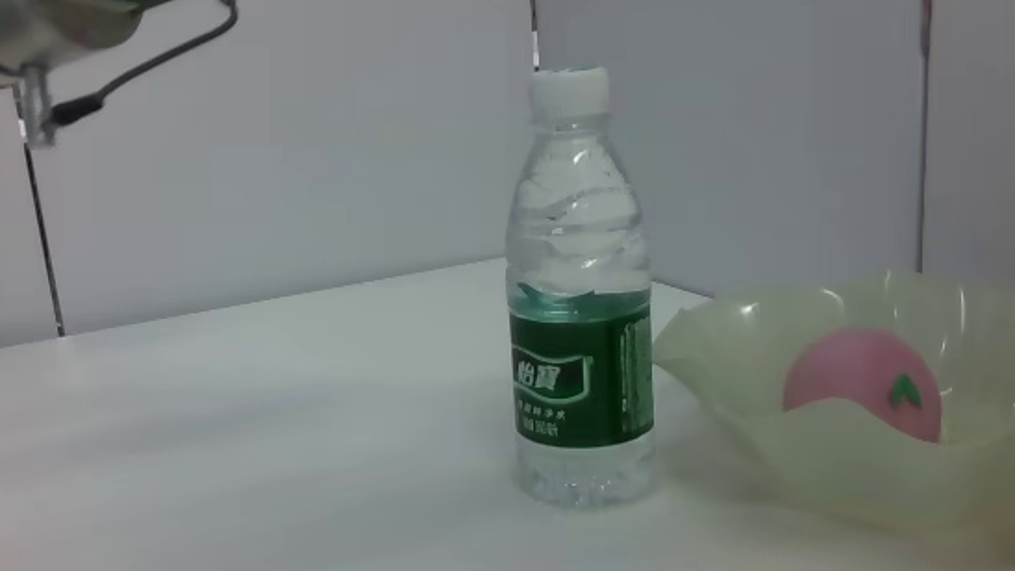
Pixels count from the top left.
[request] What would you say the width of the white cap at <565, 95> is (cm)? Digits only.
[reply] 1.7
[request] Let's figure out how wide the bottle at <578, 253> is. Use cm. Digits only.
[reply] 5.7
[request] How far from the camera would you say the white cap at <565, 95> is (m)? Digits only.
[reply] 0.433
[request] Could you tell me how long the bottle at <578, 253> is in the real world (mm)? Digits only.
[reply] 177
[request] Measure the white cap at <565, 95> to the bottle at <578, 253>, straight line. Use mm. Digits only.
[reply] 61
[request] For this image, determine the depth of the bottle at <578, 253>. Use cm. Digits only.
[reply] 44.0
